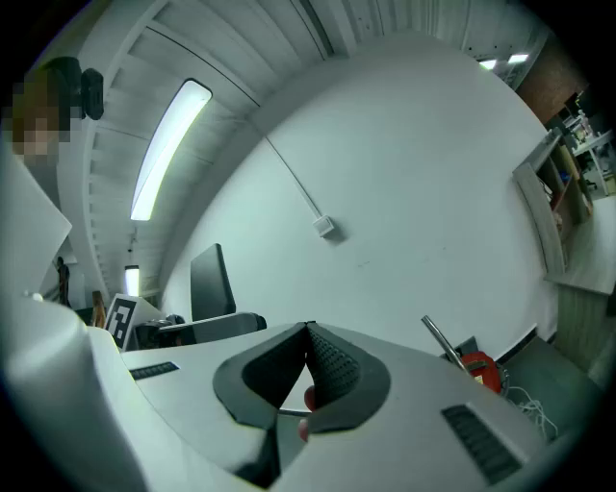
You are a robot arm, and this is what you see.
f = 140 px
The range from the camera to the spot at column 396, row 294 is 64.8cm.
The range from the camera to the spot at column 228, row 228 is 115.0cm.
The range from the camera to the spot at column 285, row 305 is 90.7cm.
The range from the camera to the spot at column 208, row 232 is 129.0cm.
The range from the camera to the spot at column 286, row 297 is 90.4cm.
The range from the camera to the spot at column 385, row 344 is 7.0cm.
